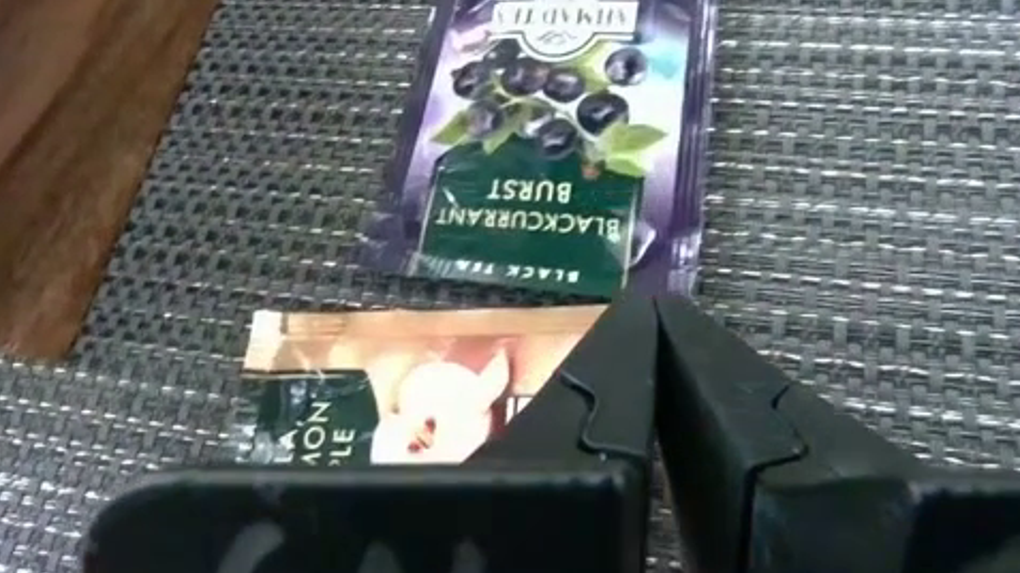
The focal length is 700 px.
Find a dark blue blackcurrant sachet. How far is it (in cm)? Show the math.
Pixel: (544, 176)
Opposite edges: (406, 113), (704, 133)
Span in pixels = √((704 − 406)² + (133 − 113)²) = 299 px
True span ≈ 6.4 cm
Distance from the camera = focal length × true span ÷ span in pixels = 700 × 6.4 ÷ 299 = 15.0 cm
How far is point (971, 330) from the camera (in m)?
0.115
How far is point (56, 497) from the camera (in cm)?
13.0
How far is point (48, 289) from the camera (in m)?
0.138
